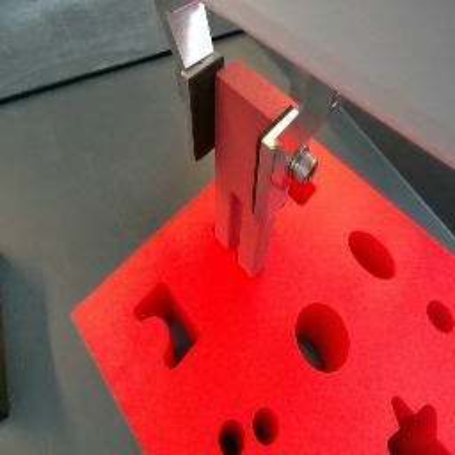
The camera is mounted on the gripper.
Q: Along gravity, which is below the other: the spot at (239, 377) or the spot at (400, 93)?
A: the spot at (239, 377)
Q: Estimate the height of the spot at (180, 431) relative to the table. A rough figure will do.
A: 2 inches
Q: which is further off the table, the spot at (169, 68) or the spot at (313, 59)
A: the spot at (313, 59)
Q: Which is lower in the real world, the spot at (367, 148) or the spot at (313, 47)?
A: the spot at (367, 148)
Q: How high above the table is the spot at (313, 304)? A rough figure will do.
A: 2 inches
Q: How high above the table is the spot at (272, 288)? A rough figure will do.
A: 2 inches
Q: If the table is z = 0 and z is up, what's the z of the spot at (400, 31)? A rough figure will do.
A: 8 inches
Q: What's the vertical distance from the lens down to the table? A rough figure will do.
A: 9 inches
